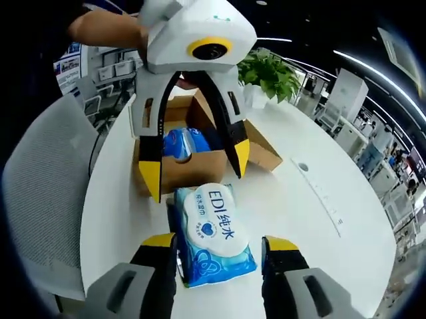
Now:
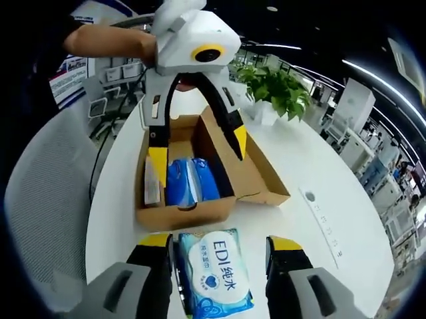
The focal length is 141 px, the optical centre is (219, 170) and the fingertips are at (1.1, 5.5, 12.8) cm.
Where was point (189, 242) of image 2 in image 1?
[184, 192]
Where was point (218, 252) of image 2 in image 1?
[214, 201]
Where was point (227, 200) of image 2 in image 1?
[220, 152]
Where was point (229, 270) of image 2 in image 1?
[226, 218]
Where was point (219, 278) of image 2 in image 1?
[216, 226]
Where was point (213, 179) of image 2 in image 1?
[206, 143]
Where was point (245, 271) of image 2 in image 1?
[242, 222]
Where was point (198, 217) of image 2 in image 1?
[193, 172]
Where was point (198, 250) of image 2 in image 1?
[192, 198]
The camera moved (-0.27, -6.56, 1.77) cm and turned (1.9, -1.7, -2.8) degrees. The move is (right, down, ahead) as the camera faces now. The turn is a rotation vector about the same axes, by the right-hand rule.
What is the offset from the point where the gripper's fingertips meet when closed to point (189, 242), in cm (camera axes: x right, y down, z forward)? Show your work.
Same point in image 1: (184, 192)
Lens distortion: too large to triangulate
Depth: about 17.8 cm
Right of the camera: about -4.3 cm
Down from the camera: about 10.1 cm
From the fingertips = (right, down, depth) - fingertips = (-4.3, 10.1, 17.8) - (1.1, 5.5, 12.8) = (-5.4, 4.6, 5.0) cm
If I closed now, would that point be between the fingertips? no
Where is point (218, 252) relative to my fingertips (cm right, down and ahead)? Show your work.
Same point in image 1: (214, 201)
Lens distortion: too large to triangulate
Depth: about 17.0 cm
Right of the camera: about -0.1 cm
Down from the camera: about 11.3 cm
From the fingertips = (right, down, depth) - fingertips = (-0.1, 11.3, 17.0) - (1.1, 5.5, 12.8) = (-1.2, 5.8, 4.2) cm
If I closed now, would that point be between the fingertips? no
